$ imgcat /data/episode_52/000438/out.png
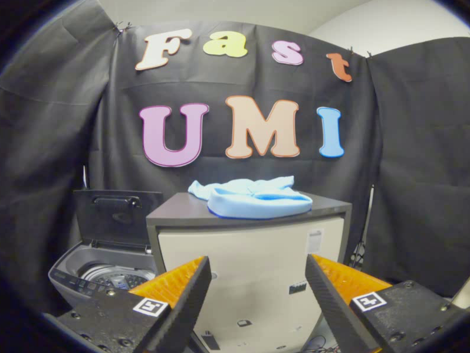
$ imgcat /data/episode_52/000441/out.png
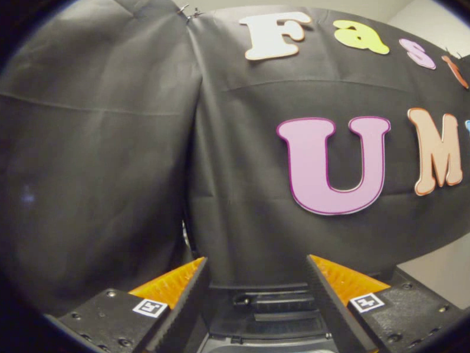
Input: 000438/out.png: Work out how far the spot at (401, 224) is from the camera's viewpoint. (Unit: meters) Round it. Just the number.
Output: 0.79
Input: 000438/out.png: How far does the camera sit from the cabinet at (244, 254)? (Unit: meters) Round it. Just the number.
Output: 0.29
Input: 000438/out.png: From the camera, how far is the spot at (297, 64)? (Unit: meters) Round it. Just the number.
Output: 0.81
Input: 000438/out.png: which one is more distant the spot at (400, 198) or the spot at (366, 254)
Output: spot at (366, 254)
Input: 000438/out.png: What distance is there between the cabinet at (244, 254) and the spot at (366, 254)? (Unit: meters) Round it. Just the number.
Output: 1.24
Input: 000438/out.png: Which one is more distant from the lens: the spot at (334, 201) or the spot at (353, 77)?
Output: spot at (353, 77)
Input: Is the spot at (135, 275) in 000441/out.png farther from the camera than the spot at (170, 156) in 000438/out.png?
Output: nope
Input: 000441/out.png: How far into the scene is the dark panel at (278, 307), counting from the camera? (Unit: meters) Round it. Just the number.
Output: 0.25
